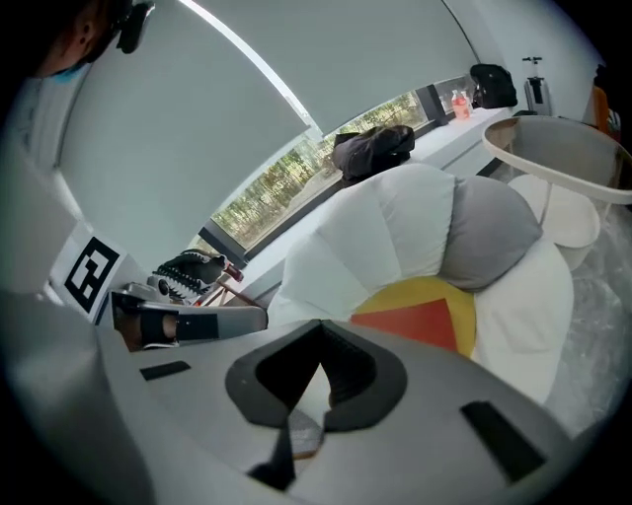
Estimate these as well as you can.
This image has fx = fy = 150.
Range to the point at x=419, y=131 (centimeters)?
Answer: About 69.9 centimeters from the camera.
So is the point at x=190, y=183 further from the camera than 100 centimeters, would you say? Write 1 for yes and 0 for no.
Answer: 0
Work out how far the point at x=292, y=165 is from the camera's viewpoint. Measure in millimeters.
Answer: I'd say 824 millimeters.
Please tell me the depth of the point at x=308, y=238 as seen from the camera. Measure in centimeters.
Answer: The point at x=308, y=238 sits about 54.4 centimeters away.
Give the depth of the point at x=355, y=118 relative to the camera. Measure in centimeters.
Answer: Looks like 56.7 centimeters.
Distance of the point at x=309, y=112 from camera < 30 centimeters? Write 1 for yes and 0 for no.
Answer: 0
